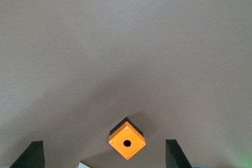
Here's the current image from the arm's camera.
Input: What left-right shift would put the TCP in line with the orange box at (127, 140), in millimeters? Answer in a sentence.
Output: The left-right offset of the orange box at (127, 140) with respect to the end effector is 39 mm right.
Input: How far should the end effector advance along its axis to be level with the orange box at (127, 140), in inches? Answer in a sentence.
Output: Measured along the approach axis, the fingertips are short of the orange box at (127, 140) by 15.8 in.
